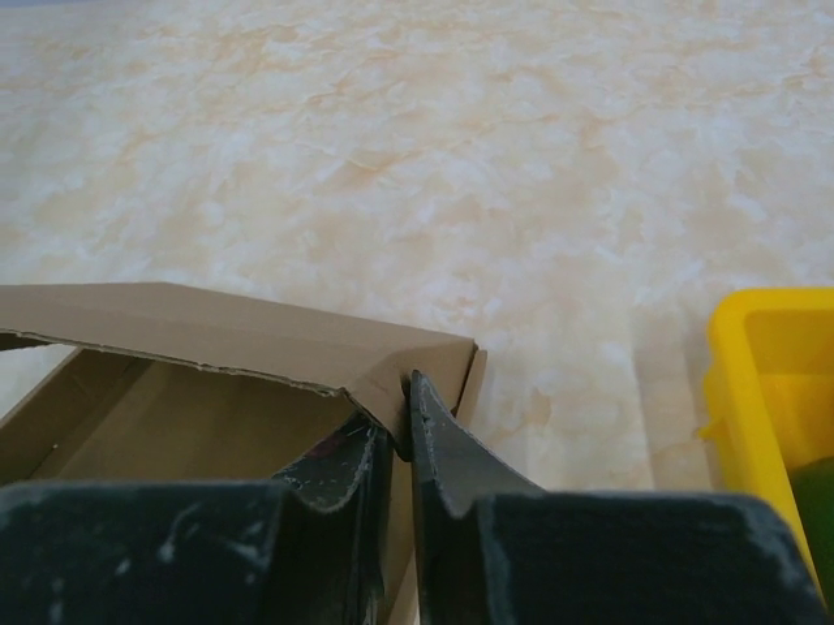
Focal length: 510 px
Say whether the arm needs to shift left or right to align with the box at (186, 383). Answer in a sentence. To bring the tool in line with the box at (186, 383), nudge it left.
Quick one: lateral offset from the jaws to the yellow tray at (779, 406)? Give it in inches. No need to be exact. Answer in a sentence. Compared with the fingertips, the yellow tray at (779, 406) sits off to the side by 7 in to the right.
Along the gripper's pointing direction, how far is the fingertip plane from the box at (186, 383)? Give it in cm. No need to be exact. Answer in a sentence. The box at (186, 383) lies ahead of the gripper tips, along the gripper axis, by 8 cm.
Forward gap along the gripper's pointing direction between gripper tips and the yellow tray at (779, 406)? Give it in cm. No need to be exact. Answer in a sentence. Moving straight along its axis, the tool tip reaches the level of the yellow tray at (779, 406) after 4 cm.
